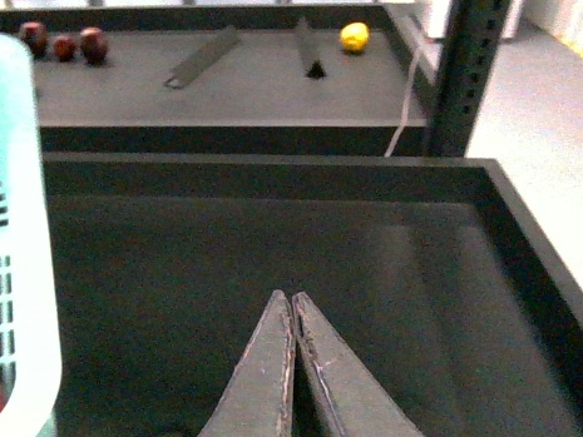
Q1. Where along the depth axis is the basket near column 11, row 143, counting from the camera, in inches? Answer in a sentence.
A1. The basket near column 11, row 143 has a depth from the camera of 10.3 in.

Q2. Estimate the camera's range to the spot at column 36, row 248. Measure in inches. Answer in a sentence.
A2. Along the camera's viewing axis, the spot at column 36, row 248 is 8.7 in out.

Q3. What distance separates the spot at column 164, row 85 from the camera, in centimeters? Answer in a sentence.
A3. Seen from the camera, the spot at column 164, row 85 lies at a depth of 111.3 cm.

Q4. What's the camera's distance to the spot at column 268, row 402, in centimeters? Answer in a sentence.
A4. The distance between the lens and the spot at column 268, row 402 is 6.9 cm.

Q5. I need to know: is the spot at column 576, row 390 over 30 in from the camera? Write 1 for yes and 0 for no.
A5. 0

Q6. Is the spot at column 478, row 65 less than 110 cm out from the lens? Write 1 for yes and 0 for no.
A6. 1

